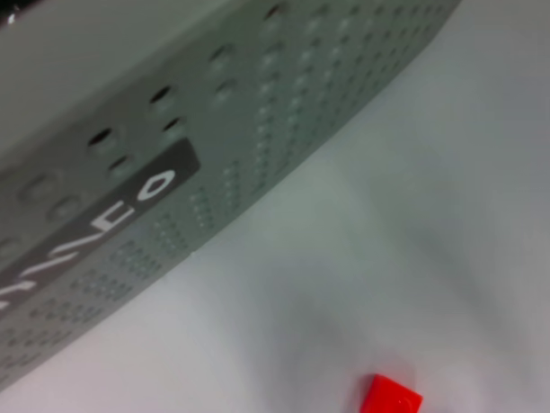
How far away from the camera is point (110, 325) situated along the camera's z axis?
0.631 feet

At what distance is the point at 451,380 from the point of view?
0.196 m

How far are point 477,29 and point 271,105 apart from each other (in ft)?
0.489

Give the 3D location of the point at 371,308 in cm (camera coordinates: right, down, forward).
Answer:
(3.5, 3.7, 19.9)

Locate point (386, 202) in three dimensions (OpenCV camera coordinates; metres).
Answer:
(0.042, -0.002, 0.208)

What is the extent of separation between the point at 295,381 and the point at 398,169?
88mm

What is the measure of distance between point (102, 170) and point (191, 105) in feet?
0.054

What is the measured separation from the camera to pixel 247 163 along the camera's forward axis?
136 millimetres

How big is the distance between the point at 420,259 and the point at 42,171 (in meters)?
0.161

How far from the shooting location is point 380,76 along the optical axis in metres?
0.180

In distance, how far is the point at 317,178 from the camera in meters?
0.208

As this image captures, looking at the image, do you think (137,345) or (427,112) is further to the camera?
(427,112)

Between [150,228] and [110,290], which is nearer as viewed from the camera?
[150,228]

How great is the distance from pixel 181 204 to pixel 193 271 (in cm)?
7.8

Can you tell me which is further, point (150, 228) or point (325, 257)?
point (325, 257)

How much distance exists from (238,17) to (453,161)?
16.0 cm

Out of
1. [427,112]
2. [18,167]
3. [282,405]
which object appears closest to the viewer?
[18,167]

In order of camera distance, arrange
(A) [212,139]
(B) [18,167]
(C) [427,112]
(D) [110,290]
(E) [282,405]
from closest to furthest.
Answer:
(B) [18,167] → (A) [212,139] → (D) [110,290] → (E) [282,405] → (C) [427,112]

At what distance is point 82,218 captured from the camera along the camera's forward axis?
0.090m

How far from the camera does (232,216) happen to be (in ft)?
0.593

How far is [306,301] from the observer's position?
198 millimetres

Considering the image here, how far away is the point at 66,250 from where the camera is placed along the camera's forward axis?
0.097 meters

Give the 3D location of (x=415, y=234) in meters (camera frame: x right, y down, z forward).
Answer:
(0.053, 0.010, 0.206)
